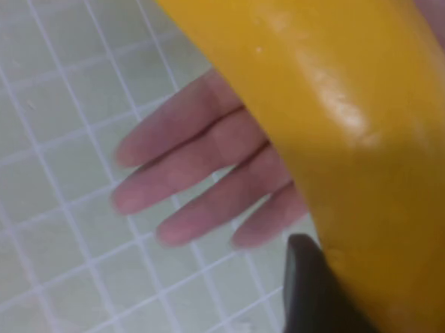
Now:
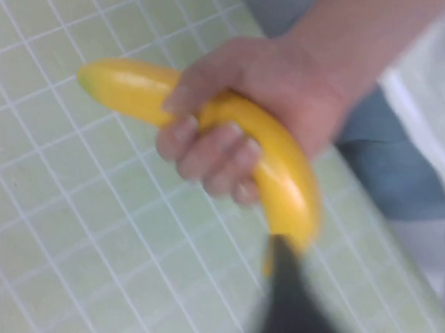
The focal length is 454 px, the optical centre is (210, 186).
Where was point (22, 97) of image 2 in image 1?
[48, 2]
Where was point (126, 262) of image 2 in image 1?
[151, 218]
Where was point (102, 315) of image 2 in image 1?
[117, 275]
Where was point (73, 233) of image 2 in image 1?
[94, 177]
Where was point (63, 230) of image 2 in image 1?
[82, 172]
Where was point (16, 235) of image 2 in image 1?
[26, 170]
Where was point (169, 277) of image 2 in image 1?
[197, 241]
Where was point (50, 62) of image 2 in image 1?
out of view
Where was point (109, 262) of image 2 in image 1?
[132, 216]
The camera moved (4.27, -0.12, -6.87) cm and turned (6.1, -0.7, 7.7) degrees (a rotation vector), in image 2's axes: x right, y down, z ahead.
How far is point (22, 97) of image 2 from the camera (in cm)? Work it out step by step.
Same point in image 1: (48, 2)
Lens distortion: small
With the camera's turn undone = (48, 2) rotated by (-6.1, 0.7, -7.7) degrees = (40, 78)
Parallax in y = 78 - 97 = -19 px
Pixels from centre = 78 - 186 = -108 px
Depth = (focal length * move down - pixels from centre * move ahead) / parallax = (454 * (-0.12) - (-108) * (-6.87)) / (-19) = (-54.48 - 741.96) / (-19) = -796.44 / (-19) = 41.9 cm
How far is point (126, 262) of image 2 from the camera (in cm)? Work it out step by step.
Same point in image 1: (151, 218)
Lens distortion: small
With the camera's turn undone = (151, 218) rotated by (-6.1, 0.7, -7.7) degrees = (164, 274)
Parallax in x = 164 - 126 = 38 px
Pixels from centre = 164 - 210 = -46 px
Depth = (focal length * move right - pixels from centre * move ahead) / parallax = (454 * 4.27 - (-46) * (-6.87)) / 38 = (1938.58 - 316.02) / 38 = 1622.56 / 38 = 42.7 cm
